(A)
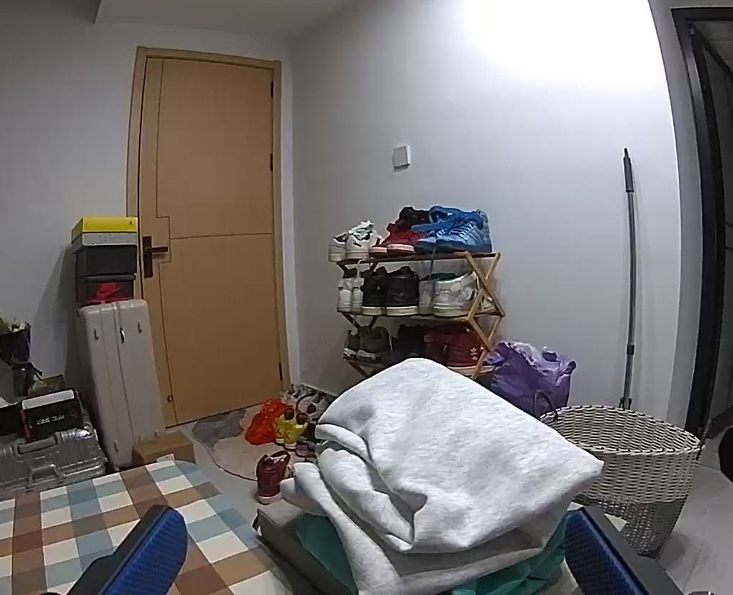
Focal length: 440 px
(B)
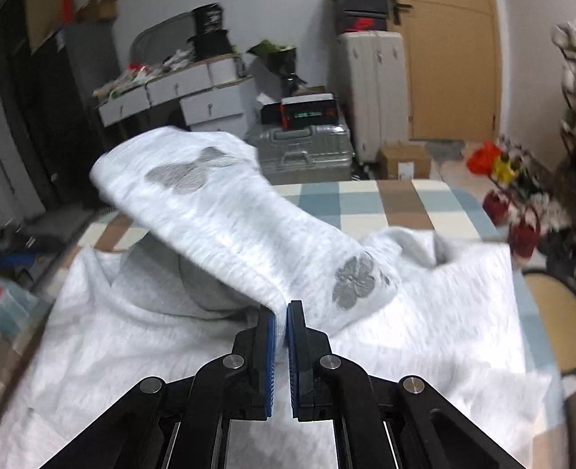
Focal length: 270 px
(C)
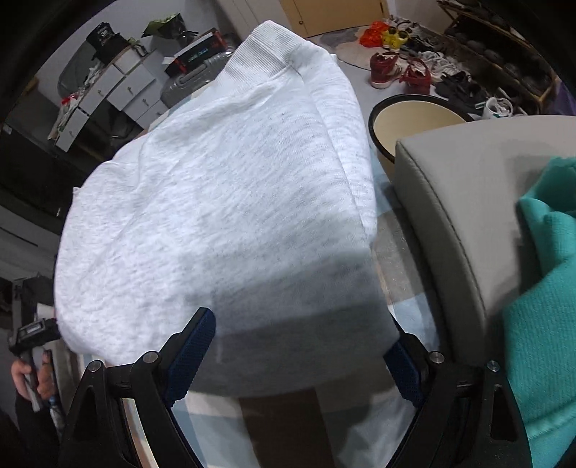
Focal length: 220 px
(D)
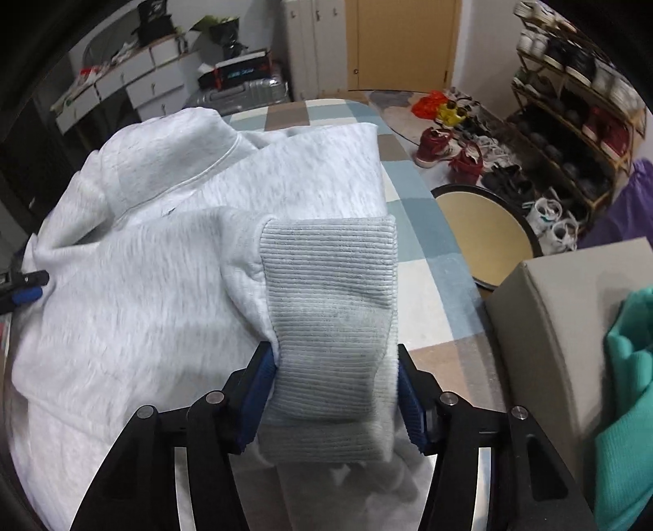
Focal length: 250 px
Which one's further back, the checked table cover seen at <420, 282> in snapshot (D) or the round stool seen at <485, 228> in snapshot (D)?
the round stool
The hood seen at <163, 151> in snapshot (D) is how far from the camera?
0.16 m
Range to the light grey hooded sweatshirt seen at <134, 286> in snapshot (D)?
0.13 m
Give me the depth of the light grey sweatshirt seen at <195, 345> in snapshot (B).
0.21 m
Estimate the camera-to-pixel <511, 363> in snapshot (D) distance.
0.13 m
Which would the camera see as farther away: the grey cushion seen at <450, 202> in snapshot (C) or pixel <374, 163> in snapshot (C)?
pixel <374, 163> in snapshot (C)
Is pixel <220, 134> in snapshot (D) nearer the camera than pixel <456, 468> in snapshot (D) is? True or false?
false
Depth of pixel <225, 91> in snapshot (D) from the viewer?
0.74 m
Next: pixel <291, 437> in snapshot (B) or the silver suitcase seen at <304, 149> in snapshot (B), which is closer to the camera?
pixel <291, 437> in snapshot (B)
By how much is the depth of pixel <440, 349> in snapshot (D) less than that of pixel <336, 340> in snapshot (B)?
0.05 m
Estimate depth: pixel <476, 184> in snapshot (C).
0.08 m
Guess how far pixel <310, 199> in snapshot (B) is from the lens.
0.42 m
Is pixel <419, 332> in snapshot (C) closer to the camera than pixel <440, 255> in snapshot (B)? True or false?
true
